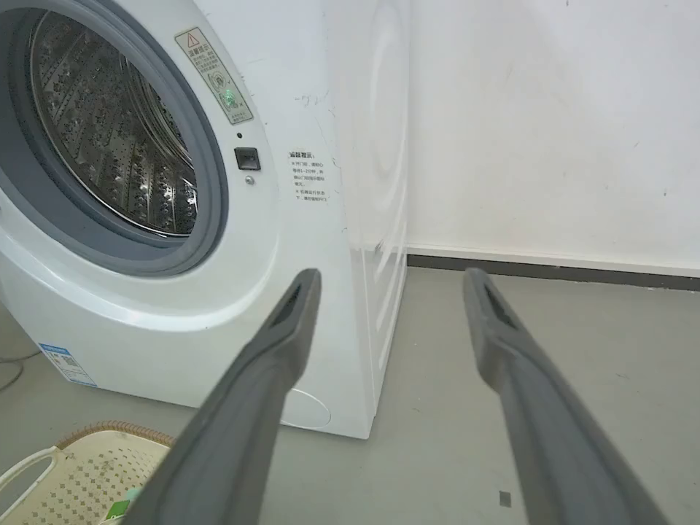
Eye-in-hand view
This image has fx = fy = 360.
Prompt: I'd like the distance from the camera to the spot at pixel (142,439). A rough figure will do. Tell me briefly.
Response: Approximately 50 cm.

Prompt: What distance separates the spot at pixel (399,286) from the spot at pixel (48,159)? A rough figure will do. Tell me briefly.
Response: Around 64 cm.

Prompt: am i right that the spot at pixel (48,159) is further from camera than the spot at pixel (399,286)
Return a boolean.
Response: false

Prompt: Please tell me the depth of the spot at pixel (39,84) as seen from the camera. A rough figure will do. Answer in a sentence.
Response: Its depth is about 48 cm.

